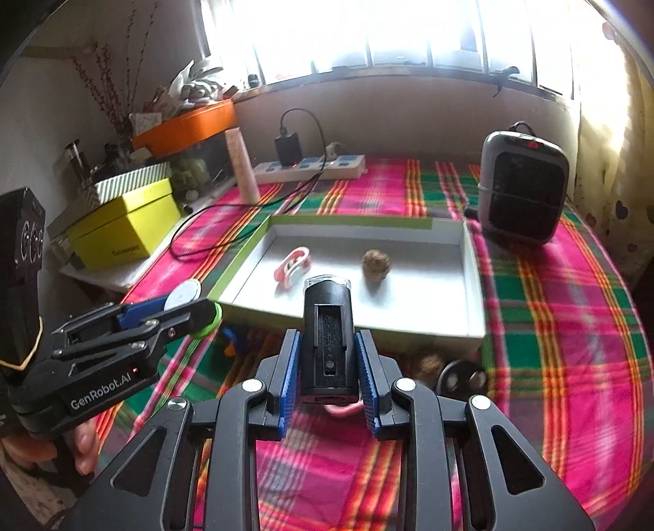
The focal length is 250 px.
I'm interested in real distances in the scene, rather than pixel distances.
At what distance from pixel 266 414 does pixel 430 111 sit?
616 mm

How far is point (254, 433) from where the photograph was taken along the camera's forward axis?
0.07 metres

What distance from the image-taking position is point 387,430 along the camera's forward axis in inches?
2.54

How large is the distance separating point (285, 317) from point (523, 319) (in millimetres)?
221

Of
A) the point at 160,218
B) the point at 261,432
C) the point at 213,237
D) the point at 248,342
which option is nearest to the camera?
the point at 261,432

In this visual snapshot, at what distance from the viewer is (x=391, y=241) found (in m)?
0.29

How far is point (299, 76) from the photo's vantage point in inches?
19.16

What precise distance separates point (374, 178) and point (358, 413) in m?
0.40

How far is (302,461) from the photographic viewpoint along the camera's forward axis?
0.14 m

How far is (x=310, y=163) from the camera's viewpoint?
0.49 m

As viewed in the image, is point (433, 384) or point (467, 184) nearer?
point (433, 384)

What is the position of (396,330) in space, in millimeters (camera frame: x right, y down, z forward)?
(49, 39, 166)

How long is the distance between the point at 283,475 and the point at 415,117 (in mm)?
647

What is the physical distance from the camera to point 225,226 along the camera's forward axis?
0.40m

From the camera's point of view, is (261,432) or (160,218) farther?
(160,218)

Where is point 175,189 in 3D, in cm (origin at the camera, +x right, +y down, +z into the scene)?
(-38.5, -21.7, 54.0)

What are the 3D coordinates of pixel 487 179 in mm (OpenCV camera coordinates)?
(189, -110, 233)

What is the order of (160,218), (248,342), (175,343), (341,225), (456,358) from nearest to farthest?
(456,358) < (248,342) < (175,343) < (341,225) < (160,218)

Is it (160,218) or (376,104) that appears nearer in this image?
(160,218)

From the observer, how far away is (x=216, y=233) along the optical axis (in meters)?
0.38

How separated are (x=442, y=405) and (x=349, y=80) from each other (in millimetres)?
625

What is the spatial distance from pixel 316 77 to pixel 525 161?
1.656ft

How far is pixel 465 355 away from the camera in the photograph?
16.1cm
